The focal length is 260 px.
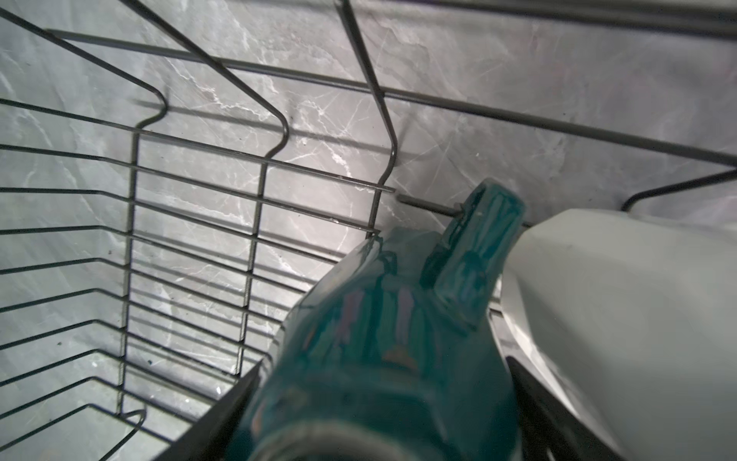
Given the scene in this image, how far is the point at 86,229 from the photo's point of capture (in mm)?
229

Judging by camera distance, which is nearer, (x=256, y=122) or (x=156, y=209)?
(x=256, y=122)

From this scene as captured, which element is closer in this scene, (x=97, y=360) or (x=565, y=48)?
(x=565, y=48)

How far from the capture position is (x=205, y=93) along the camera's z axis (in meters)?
0.197

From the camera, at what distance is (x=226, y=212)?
8.04 inches

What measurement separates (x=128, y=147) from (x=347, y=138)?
0.189m

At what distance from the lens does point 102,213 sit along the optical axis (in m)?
0.225

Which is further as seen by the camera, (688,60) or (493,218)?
(688,60)

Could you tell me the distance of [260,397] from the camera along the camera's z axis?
0.061m

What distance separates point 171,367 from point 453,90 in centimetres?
31.8

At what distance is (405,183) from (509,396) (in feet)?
0.420

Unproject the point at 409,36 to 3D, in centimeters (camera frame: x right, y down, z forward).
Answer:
(1.5, -11.4, 16.9)

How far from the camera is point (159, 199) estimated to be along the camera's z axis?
0.700 feet

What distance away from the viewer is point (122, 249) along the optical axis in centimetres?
22.5

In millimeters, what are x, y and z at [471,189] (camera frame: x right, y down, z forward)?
(57, -20, 173)

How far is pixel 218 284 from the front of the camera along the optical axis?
0.700 ft

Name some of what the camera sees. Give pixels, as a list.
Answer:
- teal mug [390,339]
- white faceted mug [618,299]

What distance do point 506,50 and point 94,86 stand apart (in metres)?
0.320
